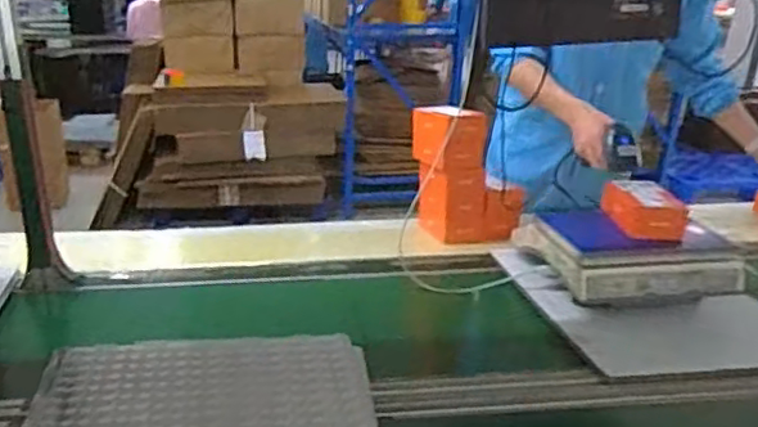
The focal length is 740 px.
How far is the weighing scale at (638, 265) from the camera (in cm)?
140.2
